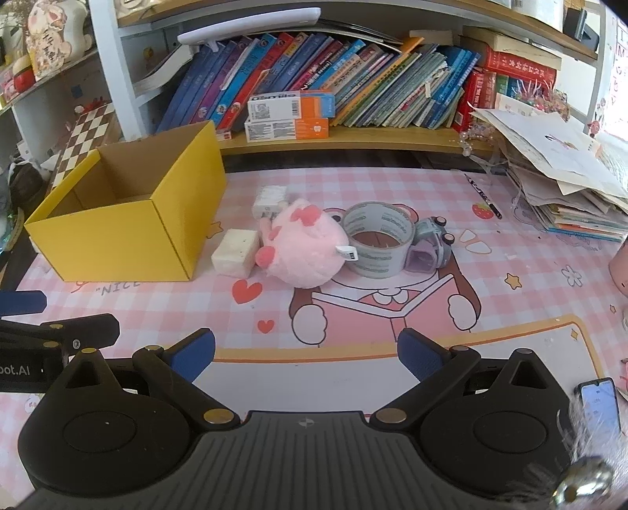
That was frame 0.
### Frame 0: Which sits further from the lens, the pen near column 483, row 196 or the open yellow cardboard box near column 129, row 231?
the pen

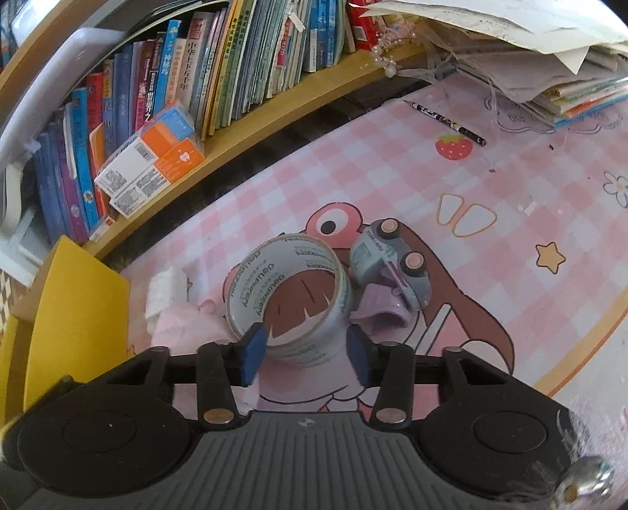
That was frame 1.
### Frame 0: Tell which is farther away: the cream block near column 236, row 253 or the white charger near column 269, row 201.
the white charger

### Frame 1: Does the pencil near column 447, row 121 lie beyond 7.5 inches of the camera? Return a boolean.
true

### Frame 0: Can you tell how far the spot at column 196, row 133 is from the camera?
16 inches

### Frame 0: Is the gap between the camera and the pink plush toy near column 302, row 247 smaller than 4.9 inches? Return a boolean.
false

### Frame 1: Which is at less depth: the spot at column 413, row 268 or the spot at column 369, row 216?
the spot at column 413, row 268

